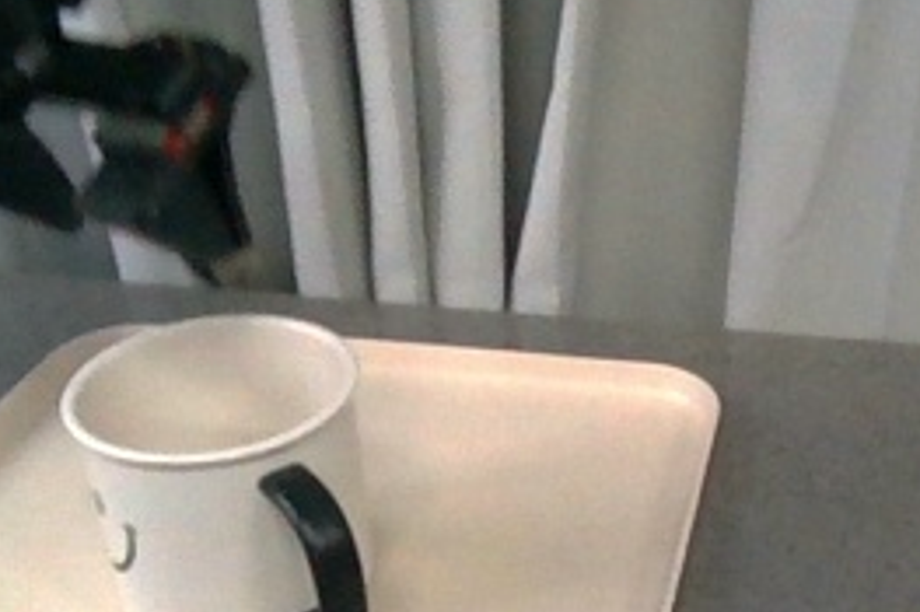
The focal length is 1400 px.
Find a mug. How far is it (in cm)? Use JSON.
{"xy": [204, 578], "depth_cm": 45.0}
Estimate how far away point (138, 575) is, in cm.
45.8
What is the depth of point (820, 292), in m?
0.66
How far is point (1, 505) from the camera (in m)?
0.55
